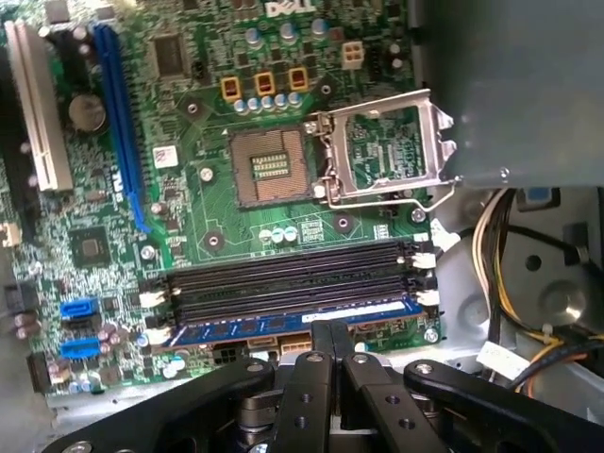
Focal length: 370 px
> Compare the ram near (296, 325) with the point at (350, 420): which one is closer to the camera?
the point at (350, 420)
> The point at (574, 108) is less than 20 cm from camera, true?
yep
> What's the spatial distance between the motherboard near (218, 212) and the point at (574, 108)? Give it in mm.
168 mm
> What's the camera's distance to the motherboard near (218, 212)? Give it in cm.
21.4 cm
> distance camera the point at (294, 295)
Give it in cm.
21.3 cm
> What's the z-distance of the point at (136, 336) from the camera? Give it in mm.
220 mm
